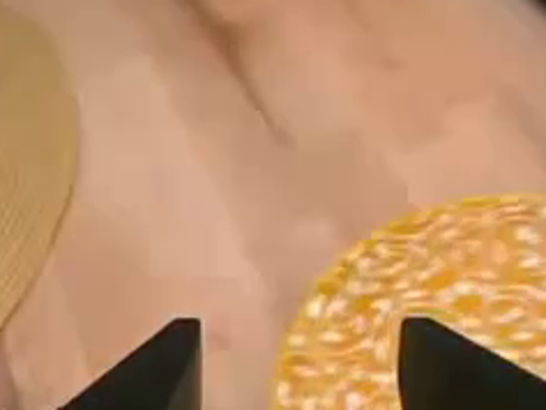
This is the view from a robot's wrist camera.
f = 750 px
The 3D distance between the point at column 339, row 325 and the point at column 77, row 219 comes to 0.15 meters.
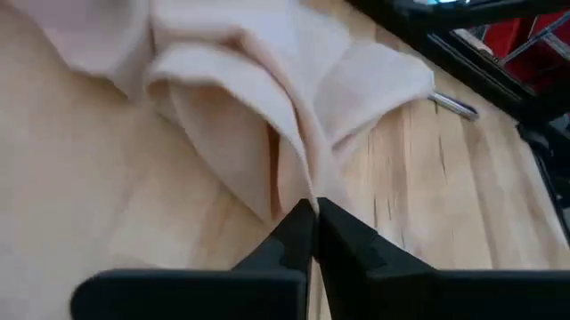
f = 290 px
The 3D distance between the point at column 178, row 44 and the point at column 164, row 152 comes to 0.05 meters.
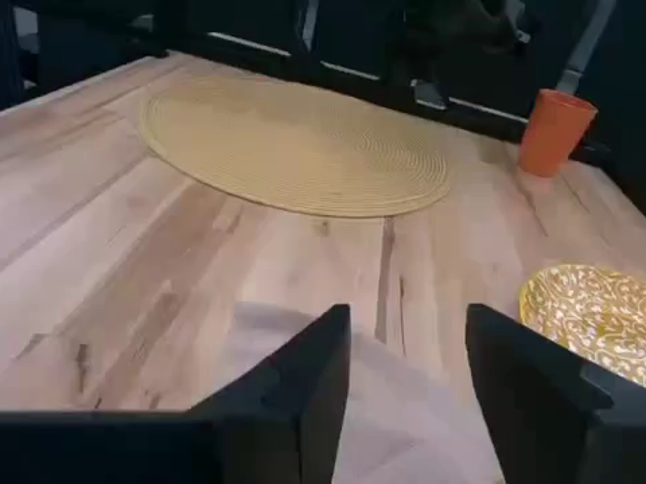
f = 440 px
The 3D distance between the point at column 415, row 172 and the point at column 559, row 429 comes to 0.46 meters.
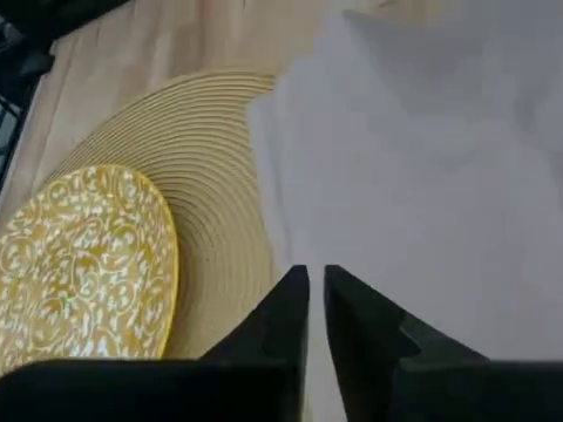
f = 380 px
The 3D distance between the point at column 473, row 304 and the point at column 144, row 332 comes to 0.18 meters.
